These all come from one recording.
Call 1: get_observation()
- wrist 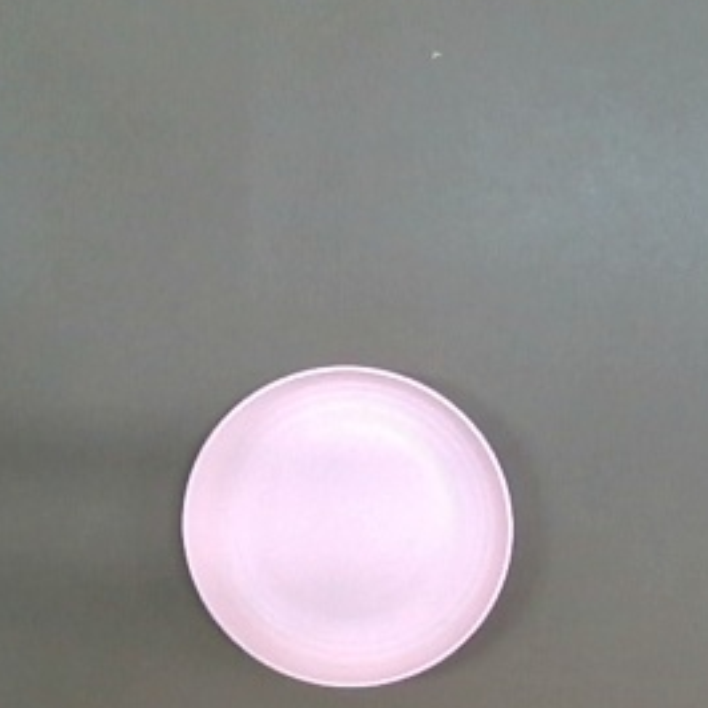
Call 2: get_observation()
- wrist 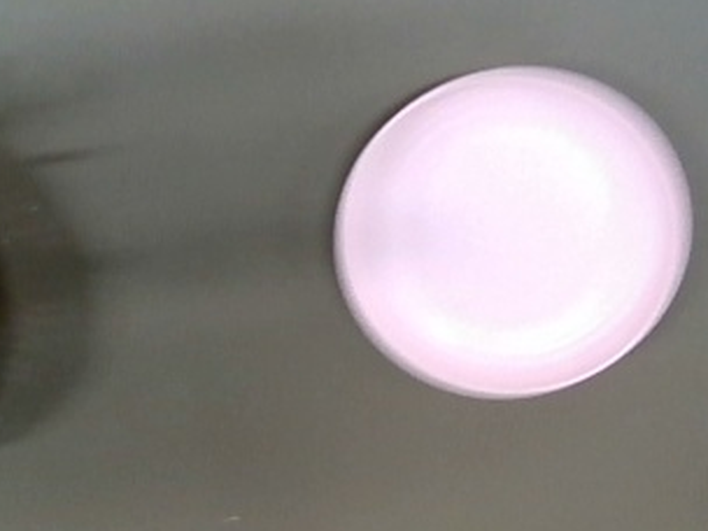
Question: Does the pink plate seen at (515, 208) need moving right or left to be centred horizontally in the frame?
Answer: left

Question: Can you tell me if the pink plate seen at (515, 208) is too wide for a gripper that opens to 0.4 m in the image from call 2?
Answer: no

